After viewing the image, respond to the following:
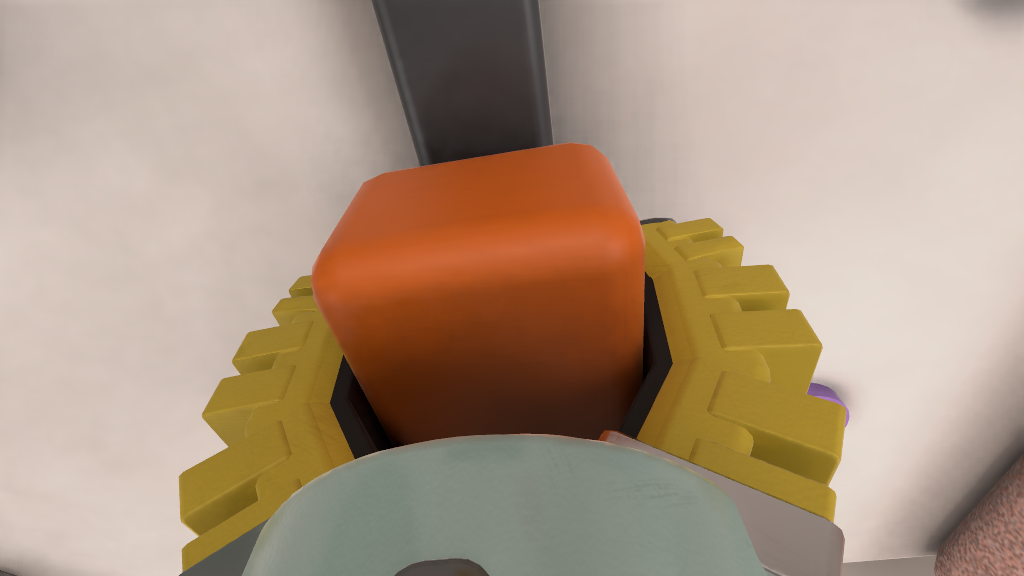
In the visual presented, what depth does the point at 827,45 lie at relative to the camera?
126mm

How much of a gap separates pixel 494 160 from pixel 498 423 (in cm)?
5.1

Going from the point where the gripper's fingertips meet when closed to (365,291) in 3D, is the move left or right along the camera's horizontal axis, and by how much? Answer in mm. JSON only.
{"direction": "left", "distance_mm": 21}

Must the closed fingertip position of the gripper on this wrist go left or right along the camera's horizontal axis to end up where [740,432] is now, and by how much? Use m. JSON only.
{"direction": "right", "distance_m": 0.032}

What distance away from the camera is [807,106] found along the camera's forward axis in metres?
0.136

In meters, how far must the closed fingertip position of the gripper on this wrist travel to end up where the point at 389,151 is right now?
0.066

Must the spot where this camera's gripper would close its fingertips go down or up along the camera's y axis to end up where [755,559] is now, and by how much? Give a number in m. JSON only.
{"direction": "down", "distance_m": 0.023}

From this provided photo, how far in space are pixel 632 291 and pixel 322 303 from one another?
0.048 meters

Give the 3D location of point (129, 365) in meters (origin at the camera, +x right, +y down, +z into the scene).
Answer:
(-0.168, 0.034, 0.197)

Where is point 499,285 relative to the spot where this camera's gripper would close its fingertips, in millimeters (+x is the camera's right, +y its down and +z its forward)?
(-1, -5, -52)

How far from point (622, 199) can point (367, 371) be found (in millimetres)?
52

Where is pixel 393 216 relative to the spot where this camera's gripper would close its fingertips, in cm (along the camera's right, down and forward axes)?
(-1.9, -1.6, -4.4)

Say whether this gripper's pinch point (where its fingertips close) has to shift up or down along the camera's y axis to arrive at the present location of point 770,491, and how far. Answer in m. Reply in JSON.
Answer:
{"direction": "down", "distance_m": 0.020}

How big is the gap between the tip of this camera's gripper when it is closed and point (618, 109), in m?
0.070

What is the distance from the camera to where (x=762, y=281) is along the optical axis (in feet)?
0.274

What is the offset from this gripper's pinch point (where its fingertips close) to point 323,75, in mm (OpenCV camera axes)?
(-53, -66, 10)

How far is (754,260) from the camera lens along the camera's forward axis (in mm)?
169

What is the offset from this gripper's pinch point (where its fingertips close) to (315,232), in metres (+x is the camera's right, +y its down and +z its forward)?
(-0.069, -0.024, 0.041)

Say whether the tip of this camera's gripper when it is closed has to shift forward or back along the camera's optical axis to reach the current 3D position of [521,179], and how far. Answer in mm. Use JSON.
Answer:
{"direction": "back", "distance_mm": 40}

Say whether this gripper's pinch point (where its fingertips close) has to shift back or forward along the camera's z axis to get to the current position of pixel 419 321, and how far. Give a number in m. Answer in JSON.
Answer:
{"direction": "back", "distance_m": 0.048}
